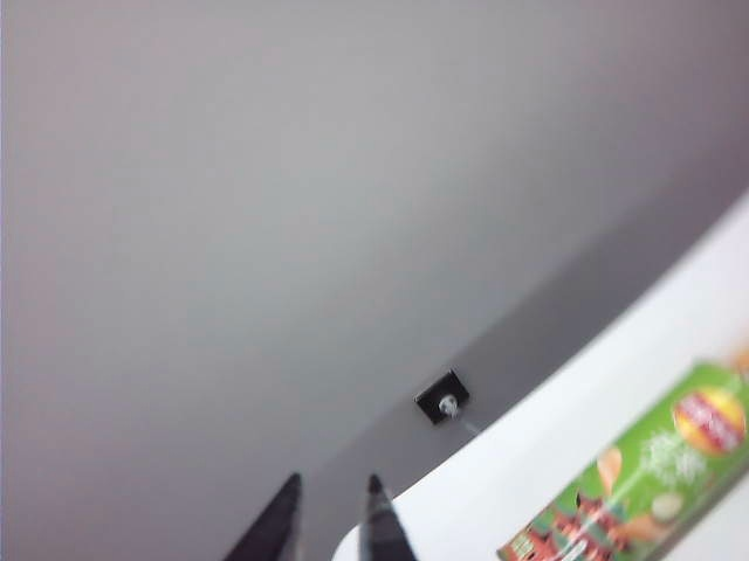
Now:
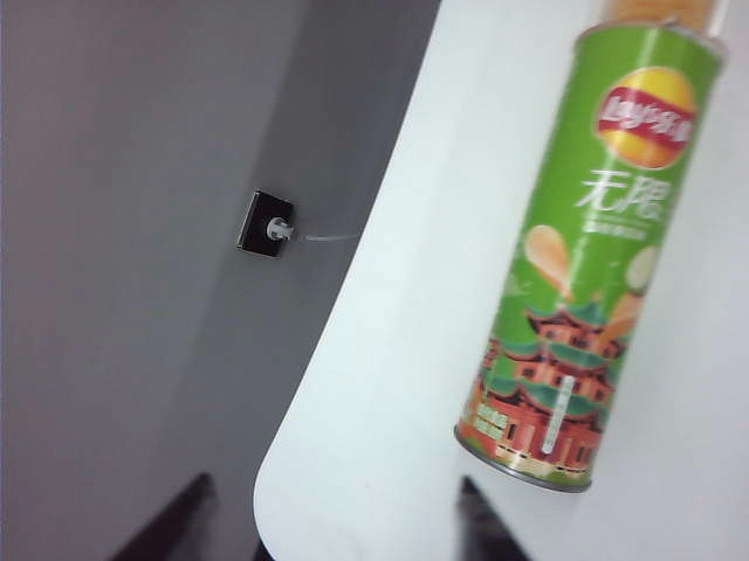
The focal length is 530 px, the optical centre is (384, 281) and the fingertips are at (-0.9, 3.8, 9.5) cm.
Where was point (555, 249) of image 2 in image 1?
[615, 463]
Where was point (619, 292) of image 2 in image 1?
[642, 510]
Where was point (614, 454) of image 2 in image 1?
out of view
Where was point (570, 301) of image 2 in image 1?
[608, 497]
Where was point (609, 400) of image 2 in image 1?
out of view
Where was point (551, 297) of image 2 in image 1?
[598, 489]
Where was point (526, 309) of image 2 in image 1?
[579, 488]
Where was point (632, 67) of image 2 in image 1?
[716, 387]
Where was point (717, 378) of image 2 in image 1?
out of view
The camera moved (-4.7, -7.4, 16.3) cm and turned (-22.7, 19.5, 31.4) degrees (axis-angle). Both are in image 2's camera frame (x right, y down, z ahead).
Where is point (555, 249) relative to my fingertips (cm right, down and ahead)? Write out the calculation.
Same point in image 1: (615, 463)
Lens distortion: small
Without the rotation = (615, 463) rotated by (22.7, -19.5, -31.4) degrees = (425, 164)
Disparity in x = 425 − 555 = -130 px
Pixels from centre = 425 − 384 = 41 px
Depth = (focal length × move right − pixels from centre × move ahead) ÷ disparity = (530 × (-4.7) − 41 × 16.3) ÷ (-130) = (-2491 − 668.3) ÷ (-130) = -3159.3 ÷ (-130) = 24.3 cm
Right of the camera = (x − centre x) × depth ÷ focal length = (555 − 384) × 24.3 ÷ 530 = 7.8 cm
Down from the camera = (y − centre y) × depth ÷ focal length = (249 − 281) × 24.3 ÷ 530 = -1.5 cm
From the fingertips = (right, down, depth) − fingertips = (7.8, -1.5, 24.3) − (-0.9, 3.8, 9.5) = (8.7, -5.3, 14.8) cm
Is that point where the fingertips would close? no
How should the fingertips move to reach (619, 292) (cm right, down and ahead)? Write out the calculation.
Same point in image 1: (642, 510)
Lens distortion: small
Without the rotation = (642, 510) rotated by (22.7, -19.5, -31.4) degrees = (459, 187)
Disparity in x = 459 − 619 = -160 px
Pixels from centre = 459 − 384 = 75 px
Depth = (focal length × move right − pixels from centre × move ahead) ÷ disparity = (530 × (-4.7) − 75 × 16.3) ÷ (-160) = (-2491 − 1222.5) ÷ (-160) = -3713.5 ÷ (-160) = 23.2 cm
Right of the camera = (x − centre x) × depth ÷ focal length = (619 − 384) × 23.2 ÷ 530 = 10.3 cm
Down from the camera = (y − centre y) × depth ÷ focal length = (292 − 281) × 23.2 ÷ 530 = 0.5 cm
From the fingertips = (right, down, depth) − fingertips = (10.3, 0.5, 23.2) − (-0.9, 3.8, 9.5) = (11.2, -3.3, 13.7) cm
Is that point where the fingertips would close? no
